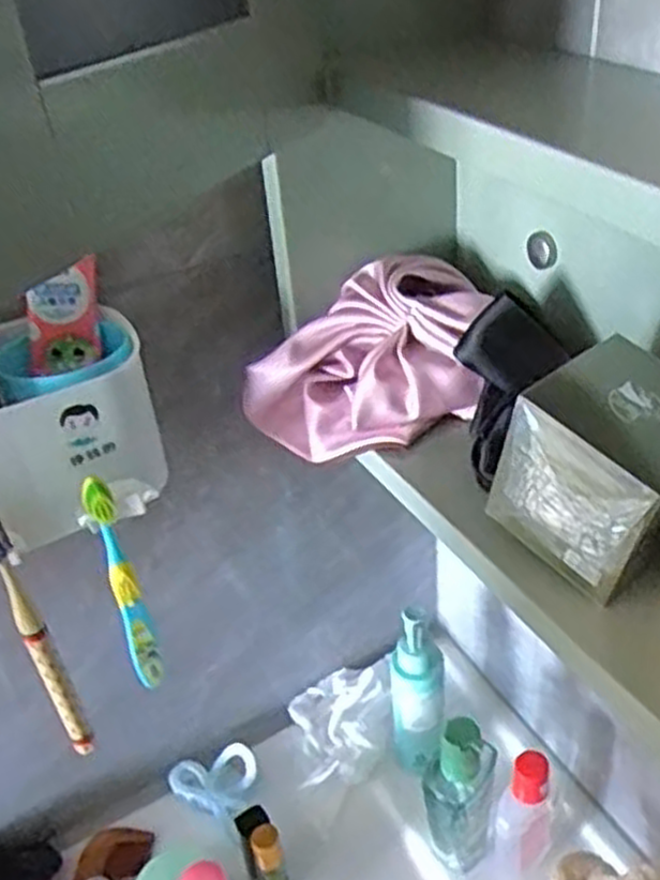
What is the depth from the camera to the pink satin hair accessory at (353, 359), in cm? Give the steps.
Edge pixels: (244, 381), (484, 379)
Physical span across the line of sight: about 12.9 cm
Apparent span = sqrt((484 - 244)^2 + (381 - 379)^2) = 240 px
Focal length: about 840 px
Distance = focal length * physical span / apparent span = 840 * 12.9 / 240 = 45.1 cm
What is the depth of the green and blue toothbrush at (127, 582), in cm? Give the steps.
Edge pixels: (89, 475), (156, 687)
Physical span across the line of sight: about 11.5 cm
Apparent span = sqrt((156 - 89)^2 + (687 - 475)^2) = 222 px
Distance = focal length * physical span / apparent span = 840 * 11.5 / 222 = 43.5 cm
